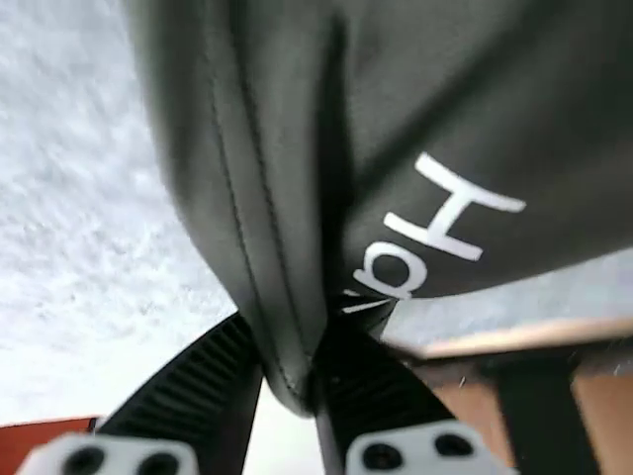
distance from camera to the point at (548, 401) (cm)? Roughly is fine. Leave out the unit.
22
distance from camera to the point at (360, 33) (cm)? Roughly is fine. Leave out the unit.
9
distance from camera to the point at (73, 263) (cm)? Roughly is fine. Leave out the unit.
17
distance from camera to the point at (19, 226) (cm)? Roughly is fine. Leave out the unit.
15
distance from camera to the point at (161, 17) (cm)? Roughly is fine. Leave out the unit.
9
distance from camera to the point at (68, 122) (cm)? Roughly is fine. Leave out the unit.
12
